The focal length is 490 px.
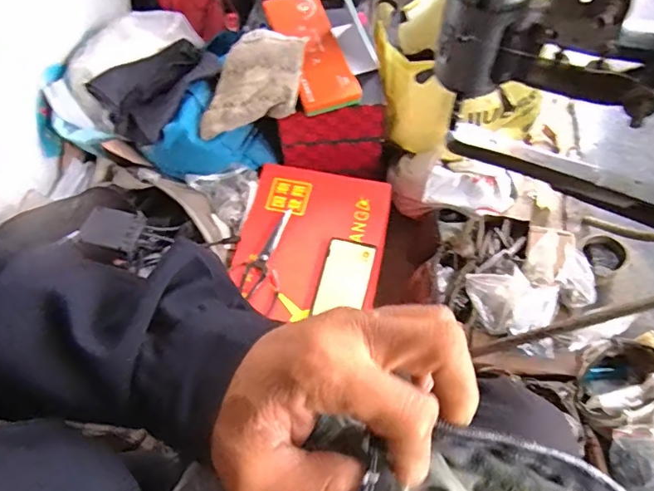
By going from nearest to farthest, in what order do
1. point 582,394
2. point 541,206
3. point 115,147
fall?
point 582,394 → point 115,147 → point 541,206

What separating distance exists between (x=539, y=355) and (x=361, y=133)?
43.3cm

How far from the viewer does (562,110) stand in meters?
0.967

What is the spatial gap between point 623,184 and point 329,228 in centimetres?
42.2

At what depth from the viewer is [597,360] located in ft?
2.306

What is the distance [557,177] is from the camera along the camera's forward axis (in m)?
0.447

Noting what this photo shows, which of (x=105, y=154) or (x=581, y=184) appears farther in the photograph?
(x=105, y=154)

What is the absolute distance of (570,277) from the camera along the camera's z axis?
0.728 m

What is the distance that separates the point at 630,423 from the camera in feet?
2.141

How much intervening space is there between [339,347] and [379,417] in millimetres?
32

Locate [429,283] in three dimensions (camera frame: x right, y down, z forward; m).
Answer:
(0.156, 0.059, 0.739)

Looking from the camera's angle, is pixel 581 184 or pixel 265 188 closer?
pixel 581 184

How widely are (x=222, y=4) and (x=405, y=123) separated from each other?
1.372ft

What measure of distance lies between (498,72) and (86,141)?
2.068ft

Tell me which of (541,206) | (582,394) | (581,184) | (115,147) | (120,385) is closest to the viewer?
(120,385)

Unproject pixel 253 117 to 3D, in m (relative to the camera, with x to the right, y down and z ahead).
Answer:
(-0.105, -0.183, 0.731)

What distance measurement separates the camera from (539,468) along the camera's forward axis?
0.717 ft

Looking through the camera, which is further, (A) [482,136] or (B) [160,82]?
(B) [160,82]

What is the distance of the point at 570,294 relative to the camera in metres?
0.714

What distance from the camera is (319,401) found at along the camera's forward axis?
194 millimetres

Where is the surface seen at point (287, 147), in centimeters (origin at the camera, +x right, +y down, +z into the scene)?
(-6.2, -15.6, 80.6)

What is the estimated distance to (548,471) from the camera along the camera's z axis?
0.218m

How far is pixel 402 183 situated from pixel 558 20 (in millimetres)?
489
